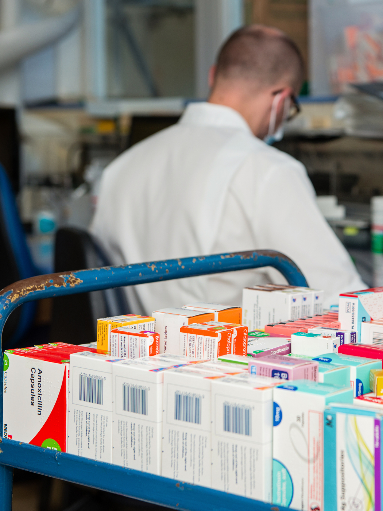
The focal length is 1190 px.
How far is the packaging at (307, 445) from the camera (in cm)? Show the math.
Endpoints: (314, 381), (292, 508)
Actual span ~ 10.8 cm
Apparent span = sqrt((314 - 292)**2 + (508 - 381)**2) = 129 px
Depth = focal length * actual span / apparent span = 1190 * 10.8 / 129 = 99.6 cm
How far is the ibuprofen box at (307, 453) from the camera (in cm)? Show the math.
Endpoints: (315, 381), (295, 509)
Actual span ~ 10.9 cm
Apparent span = sqrt((315 - 295)**2 + (509 - 381)**2) = 130 px
Depth = focal length * actual span / apparent span = 1190 * 10.9 / 130 = 99.8 cm
